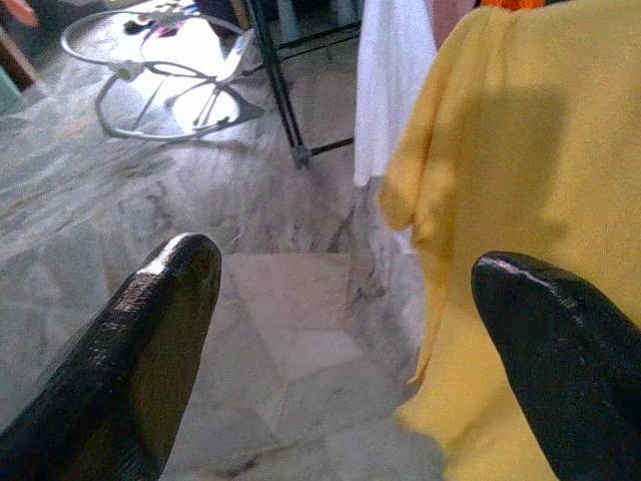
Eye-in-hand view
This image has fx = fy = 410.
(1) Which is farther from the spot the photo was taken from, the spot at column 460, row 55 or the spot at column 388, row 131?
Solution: The spot at column 388, row 131 is deeper.
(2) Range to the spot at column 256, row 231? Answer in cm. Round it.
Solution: I'd estimate 107 centimetres.
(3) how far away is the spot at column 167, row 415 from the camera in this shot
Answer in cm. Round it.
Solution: I'd say 7 centimetres.
